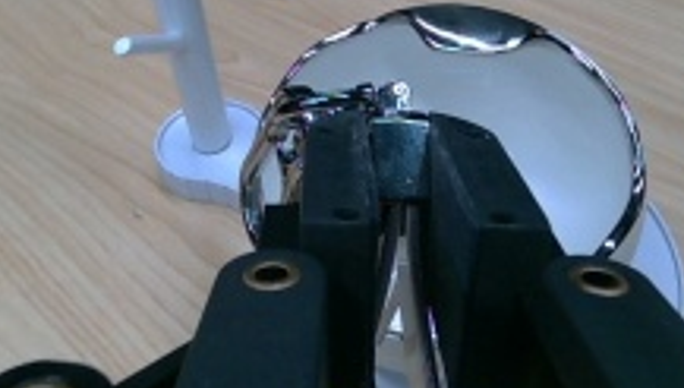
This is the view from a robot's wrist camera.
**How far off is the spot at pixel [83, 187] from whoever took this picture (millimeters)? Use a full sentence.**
The range from the camera to the spot at pixel [83, 187] is 352 mm.

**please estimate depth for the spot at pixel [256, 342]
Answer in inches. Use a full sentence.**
From the lens, the spot at pixel [256, 342] is about 2.5 in away.

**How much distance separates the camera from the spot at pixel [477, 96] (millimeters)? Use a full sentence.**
The distance from the camera to the spot at pixel [477, 96] is 235 mm.

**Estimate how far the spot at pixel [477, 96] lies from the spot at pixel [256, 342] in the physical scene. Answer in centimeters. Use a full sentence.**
distance from the spot at pixel [256, 342] to the spot at pixel [477, 96] is roughly 18.6 cm

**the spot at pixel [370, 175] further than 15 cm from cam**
No

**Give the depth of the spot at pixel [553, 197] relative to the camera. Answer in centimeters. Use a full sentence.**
In this image, the depth of the spot at pixel [553, 197] is roughly 22.3 cm.

